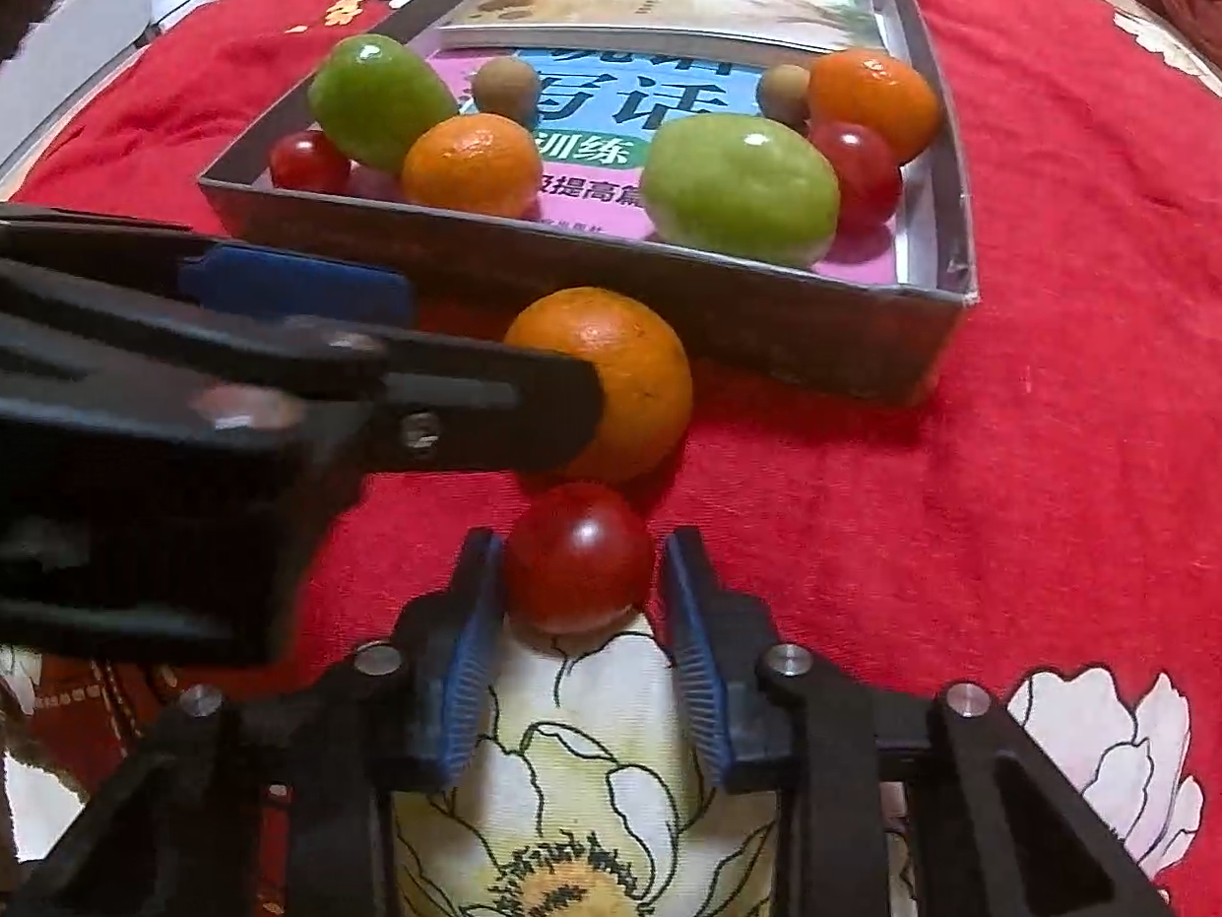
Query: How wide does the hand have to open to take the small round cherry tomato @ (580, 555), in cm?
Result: 2.9
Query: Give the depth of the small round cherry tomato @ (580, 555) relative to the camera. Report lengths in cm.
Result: 10.8
